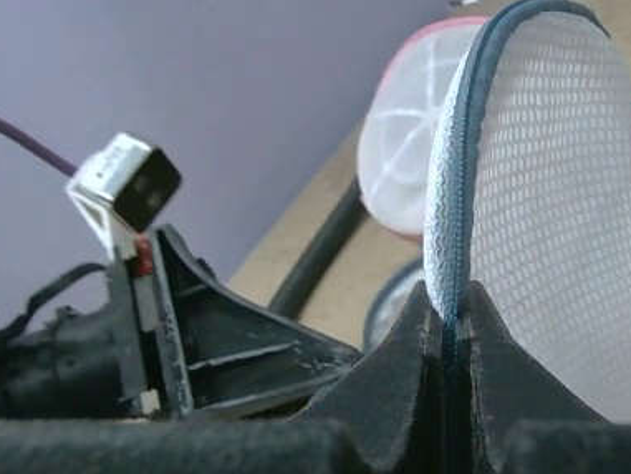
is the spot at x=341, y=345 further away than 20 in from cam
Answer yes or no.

no

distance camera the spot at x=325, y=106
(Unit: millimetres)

898 mm.

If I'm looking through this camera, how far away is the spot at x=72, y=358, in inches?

Somewhere near 13.7 in.

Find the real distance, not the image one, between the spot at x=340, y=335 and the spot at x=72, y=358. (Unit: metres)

roughly 0.265 m

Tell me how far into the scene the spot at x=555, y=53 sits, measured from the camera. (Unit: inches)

That's 6.6 in.

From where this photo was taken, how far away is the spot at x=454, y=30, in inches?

It's about 18.7 in away.

